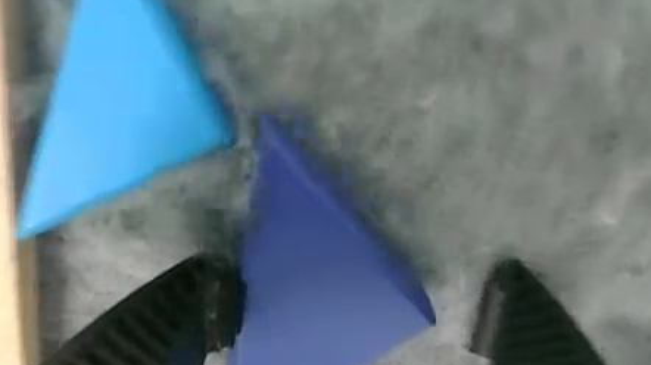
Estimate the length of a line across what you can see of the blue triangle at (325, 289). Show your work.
Actual size ≈ 3.1 cm
Endpoints: (244, 280), (428, 302)
Apparent size = √((428 − 244)² + (302 − 280)²) = 185 px
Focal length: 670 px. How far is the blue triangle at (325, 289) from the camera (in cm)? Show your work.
Depth = focal length × actual size ÷ apparent size = 670 × 3.1 ÷ 185 = 11.2 cm
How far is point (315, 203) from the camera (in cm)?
10.1
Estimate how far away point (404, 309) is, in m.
0.108
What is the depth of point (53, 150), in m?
0.091
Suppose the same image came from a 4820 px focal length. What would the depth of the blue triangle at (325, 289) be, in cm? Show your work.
Depth = focal length × actual size ÷ apparent size = 4820 × 3.1 ÷ 185 = 80.8 cm
